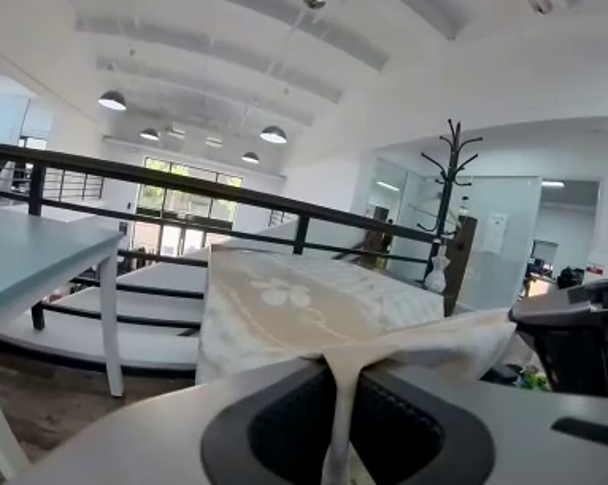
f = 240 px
Q1. How far does the tablecloth @ x=340, y=435 sit from pixel x=230, y=42? [m] Roughly is fine. Leave out the unit.
A1. 4.8

Q2. Now determine: pixel x=465, y=225 or the tablecloth @ x=340, y=435, which is farther from the camera?
A2. pixel x=465, y=225

Q3. Give me the range from the camera to pixel x=457, y=62. [m] Roughly is fine. Leave out the unit.
A3. 2.2

